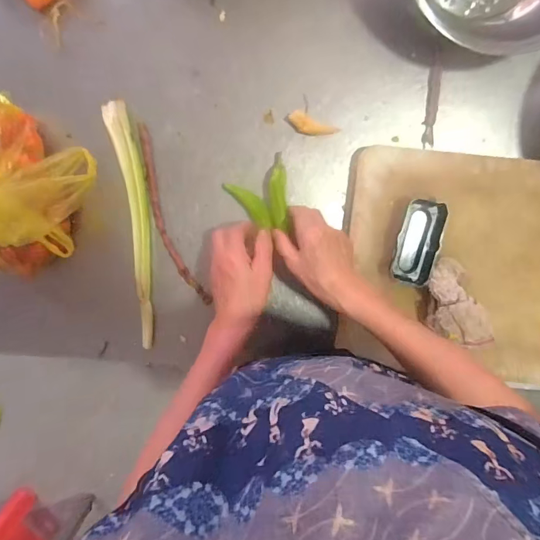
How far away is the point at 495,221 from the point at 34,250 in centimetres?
61.8

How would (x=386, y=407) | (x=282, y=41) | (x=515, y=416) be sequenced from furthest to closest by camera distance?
(x=282, y=41) → (x=515, y=416) → (x=386, y=407)

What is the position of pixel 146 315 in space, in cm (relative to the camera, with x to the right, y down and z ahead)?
(-17.4, 6.4, 56.9)

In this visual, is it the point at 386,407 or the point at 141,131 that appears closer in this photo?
the point at 386,407

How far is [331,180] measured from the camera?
55.2 cm

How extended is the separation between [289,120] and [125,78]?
8.63 inches

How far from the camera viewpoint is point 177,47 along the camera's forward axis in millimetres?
527

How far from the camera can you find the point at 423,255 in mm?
530

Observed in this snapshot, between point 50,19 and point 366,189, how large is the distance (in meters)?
0.456

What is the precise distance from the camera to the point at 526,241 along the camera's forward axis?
547 mm

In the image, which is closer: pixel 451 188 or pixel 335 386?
pixel 335 386

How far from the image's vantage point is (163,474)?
0.794ft

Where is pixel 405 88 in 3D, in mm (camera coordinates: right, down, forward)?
(178, -239, 534)

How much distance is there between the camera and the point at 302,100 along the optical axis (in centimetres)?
53.5

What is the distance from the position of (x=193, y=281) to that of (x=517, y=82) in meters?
0.499

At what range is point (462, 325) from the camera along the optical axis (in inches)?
20.00

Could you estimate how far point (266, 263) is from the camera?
483mm

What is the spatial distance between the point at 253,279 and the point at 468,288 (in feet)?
0.972

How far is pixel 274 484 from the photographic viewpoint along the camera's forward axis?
0.230 meters

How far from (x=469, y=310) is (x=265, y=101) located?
0.375 m

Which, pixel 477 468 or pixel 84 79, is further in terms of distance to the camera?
pixel 84 79

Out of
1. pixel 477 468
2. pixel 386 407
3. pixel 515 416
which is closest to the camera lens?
pixel 477 468

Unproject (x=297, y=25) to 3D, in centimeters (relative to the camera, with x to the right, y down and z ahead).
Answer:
(3.5, -31.2, 51.8)
